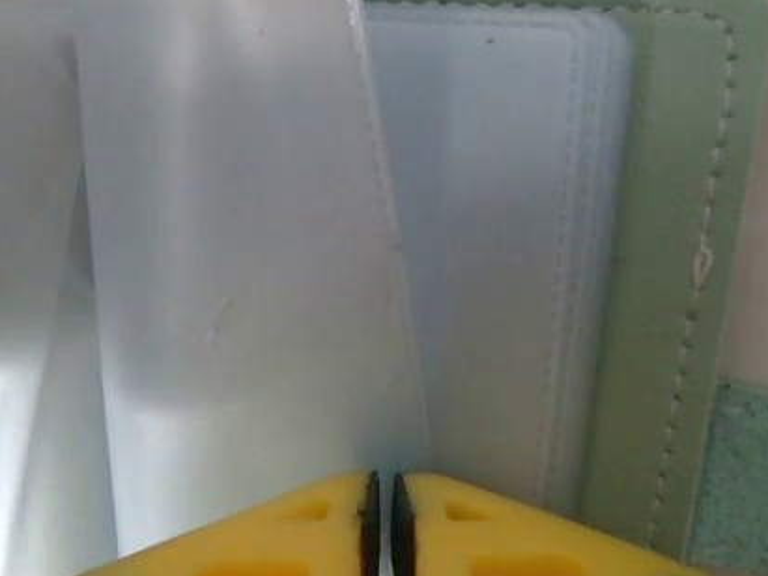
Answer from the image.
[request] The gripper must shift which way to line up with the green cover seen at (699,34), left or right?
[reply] Confirmed: right.
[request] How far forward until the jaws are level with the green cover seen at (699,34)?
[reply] 0.4 inches along the approach axis.
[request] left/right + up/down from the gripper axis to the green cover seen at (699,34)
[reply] Move the gripper 1.3 inches right and 2.3 inches up.
